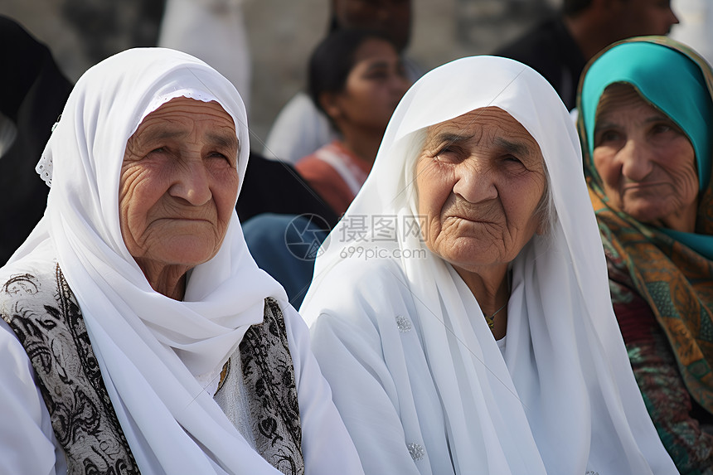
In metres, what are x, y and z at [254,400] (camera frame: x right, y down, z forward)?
(-0.26, 0.42, 2.09)

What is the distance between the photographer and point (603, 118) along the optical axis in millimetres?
3279

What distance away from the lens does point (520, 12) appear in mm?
6555

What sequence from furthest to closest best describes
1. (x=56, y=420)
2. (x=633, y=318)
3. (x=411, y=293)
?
(x=633, y=318), (x=411, y=293), (x=56, y=420)

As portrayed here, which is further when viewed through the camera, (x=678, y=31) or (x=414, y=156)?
(x=678, y=31)

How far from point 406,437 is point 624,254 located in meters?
1.33

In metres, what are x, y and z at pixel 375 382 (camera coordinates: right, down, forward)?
(0.06, 0.41, 2.28)

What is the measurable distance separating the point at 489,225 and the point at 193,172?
96 centimetres

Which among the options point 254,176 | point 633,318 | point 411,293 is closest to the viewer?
point 411,293

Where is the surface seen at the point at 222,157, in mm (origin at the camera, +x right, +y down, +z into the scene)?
(-348, -207, 2096)

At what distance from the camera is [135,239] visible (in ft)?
6.41

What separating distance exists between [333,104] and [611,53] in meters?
2.57

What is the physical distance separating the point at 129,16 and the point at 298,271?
281 centimetres

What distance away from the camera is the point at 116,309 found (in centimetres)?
187

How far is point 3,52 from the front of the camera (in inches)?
133

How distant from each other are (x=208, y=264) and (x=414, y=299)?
0.70 m

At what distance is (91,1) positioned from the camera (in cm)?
518

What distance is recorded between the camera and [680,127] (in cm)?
318

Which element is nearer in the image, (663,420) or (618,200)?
(663,420)

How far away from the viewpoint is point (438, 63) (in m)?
6.37

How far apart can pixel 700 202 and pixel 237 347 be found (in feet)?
7.24

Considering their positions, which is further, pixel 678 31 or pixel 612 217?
pixel 678 31

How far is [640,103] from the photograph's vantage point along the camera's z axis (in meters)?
3.21
